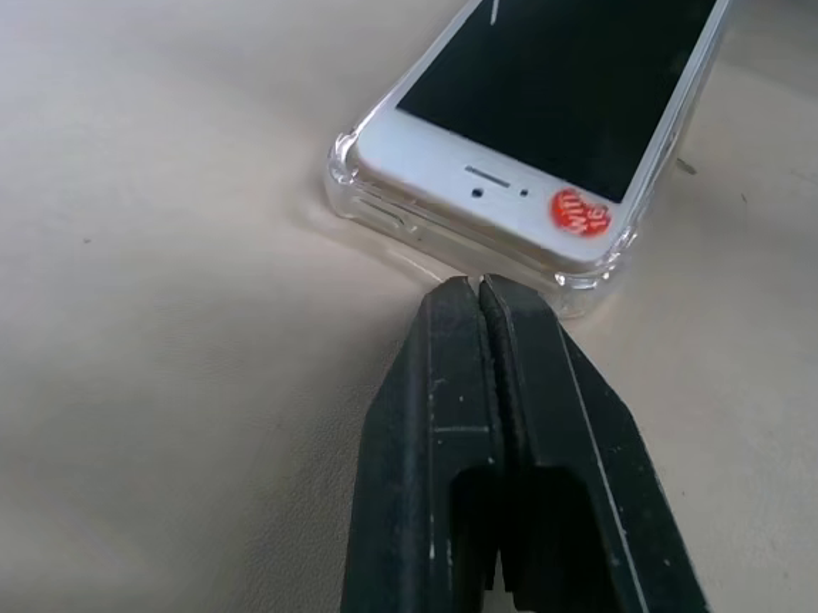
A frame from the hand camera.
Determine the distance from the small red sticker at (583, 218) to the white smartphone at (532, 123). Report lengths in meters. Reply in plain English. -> The distance of the small red sticker at (583, 218) from the white smartphone at (532, 123) is about 0.025 m.
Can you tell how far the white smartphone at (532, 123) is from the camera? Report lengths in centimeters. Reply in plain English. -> The distance between the lens and the white smartphone at (532, 123) is 11.5 cm.
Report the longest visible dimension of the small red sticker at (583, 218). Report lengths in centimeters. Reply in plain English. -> Measured along its longest side, the small red sticker at (583, 218) is about 1.1 cm.
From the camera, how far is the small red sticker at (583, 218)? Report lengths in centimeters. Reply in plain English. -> The distance between the lens and the small red sticker at (583, 218) is 10.4 cm.
